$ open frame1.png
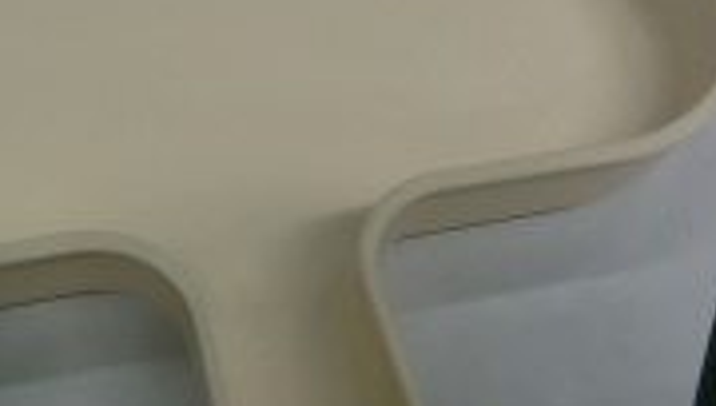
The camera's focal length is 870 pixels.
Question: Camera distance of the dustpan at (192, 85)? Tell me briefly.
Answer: About 15.4 centimetres.

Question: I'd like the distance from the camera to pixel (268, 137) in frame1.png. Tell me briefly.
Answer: Somewhere near 15.0 centimetres.

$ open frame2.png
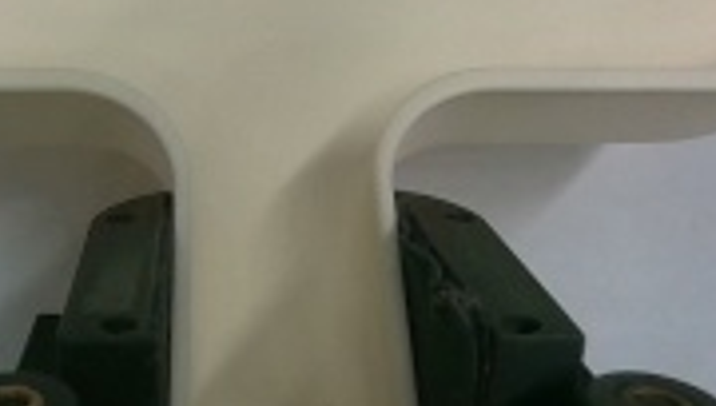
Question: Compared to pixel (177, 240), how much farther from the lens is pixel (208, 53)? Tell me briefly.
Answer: 3.3 centimetres farther.

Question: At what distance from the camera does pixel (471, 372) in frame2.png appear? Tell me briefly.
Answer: The camera is 7.5 centimetres from pixel (471, 372) in frame2.png.

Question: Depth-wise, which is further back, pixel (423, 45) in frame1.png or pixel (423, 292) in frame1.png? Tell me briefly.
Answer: Pixel (423, 45) in frame1.png is the more distant one.

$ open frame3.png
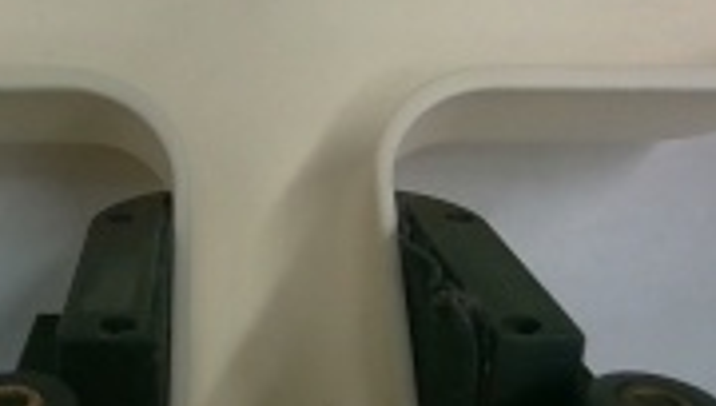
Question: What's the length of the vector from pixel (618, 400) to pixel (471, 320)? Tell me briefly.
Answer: It's about 1.3 centimetres.

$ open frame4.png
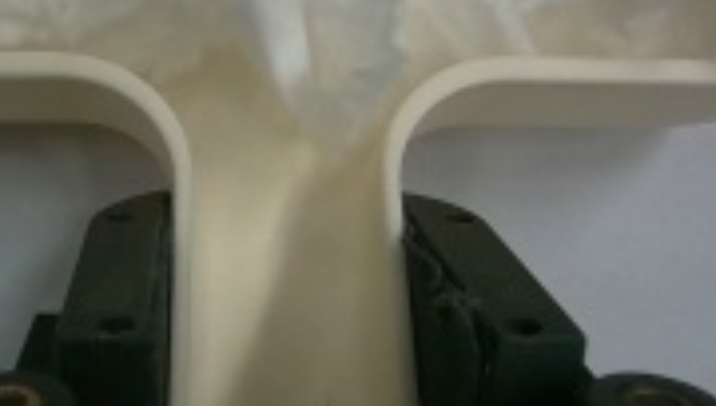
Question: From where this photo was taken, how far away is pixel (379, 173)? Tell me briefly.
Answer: 9.8 centimetres.

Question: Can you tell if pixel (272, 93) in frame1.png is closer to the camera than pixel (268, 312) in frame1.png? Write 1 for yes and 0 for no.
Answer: 0

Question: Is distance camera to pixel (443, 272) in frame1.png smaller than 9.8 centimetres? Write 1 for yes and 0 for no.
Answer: 0

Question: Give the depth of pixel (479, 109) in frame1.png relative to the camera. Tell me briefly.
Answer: It's about 16.0 centimetres away.

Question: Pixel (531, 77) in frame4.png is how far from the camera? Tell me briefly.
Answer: I'd estimate 10.1 centimetres.

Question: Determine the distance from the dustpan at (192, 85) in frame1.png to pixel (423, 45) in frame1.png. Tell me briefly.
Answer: Roughly 4.4 centimetres in a straight line.

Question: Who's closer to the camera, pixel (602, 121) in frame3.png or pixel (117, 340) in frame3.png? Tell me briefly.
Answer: Pixel (117, 340) in frame3.png is closer.

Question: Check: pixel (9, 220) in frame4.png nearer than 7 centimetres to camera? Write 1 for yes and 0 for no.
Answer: 0

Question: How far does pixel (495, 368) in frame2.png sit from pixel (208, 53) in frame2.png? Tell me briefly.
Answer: About 6.8 centimetres.

